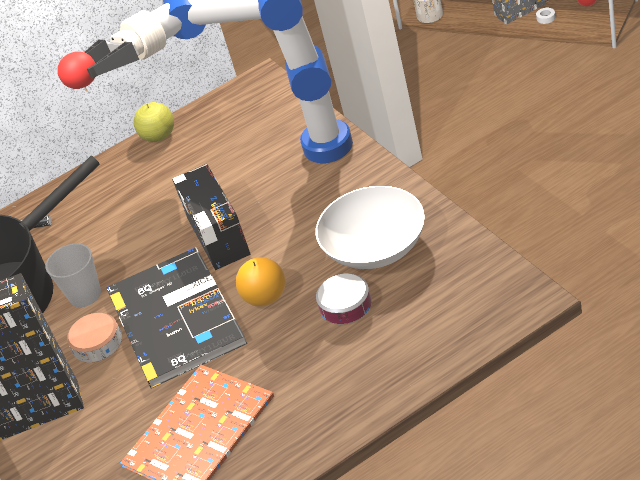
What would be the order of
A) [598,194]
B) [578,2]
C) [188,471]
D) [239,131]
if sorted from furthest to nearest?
[578,2]
[598,194]
[239,131]
[188,471]

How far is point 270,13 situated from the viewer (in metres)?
2.17

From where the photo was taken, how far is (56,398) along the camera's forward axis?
2056 mm

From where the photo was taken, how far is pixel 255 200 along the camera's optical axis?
2.36 m

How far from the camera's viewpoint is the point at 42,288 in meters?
2.26

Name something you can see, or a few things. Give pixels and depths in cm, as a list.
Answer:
- bowl (370,227): 223.8 cm

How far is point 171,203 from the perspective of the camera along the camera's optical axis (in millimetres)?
2405

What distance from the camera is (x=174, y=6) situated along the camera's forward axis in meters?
2.29

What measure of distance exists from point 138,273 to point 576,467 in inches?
44.84

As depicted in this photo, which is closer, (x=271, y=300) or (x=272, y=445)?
(x=272, y=445)

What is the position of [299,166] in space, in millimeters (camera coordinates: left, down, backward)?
(37, -133, -2402)

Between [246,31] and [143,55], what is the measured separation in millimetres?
2112

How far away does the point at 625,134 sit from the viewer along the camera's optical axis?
11.812 feet

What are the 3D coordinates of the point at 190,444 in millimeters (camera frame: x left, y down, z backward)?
(192, 304, -1975)

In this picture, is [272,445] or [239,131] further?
[239,131]

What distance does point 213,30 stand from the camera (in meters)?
2.87

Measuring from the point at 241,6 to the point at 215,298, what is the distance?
19.25 inches

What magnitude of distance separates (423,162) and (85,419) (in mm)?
1822
